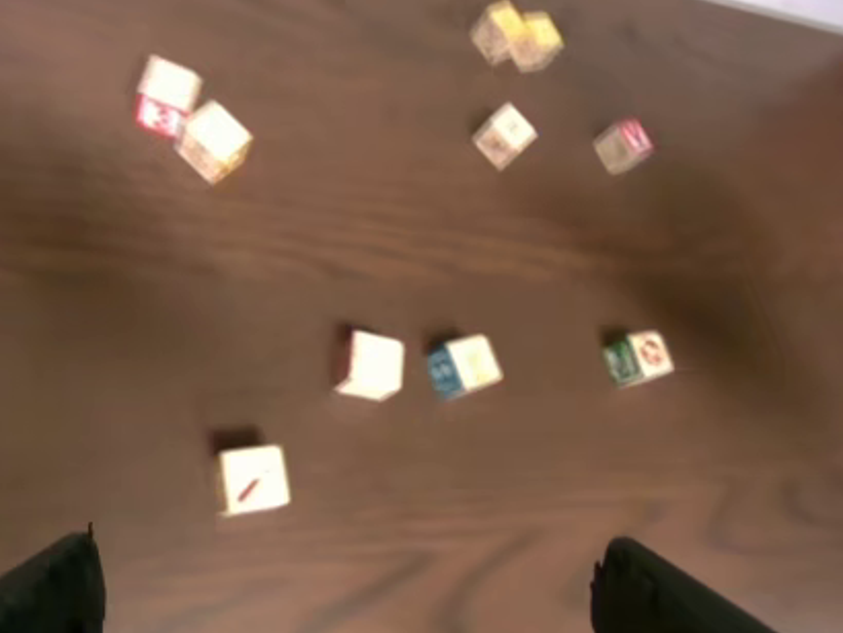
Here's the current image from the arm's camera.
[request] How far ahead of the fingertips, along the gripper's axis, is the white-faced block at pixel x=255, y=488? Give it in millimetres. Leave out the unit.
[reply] 202
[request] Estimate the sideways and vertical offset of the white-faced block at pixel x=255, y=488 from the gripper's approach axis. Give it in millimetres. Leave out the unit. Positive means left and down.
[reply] [49, 149]
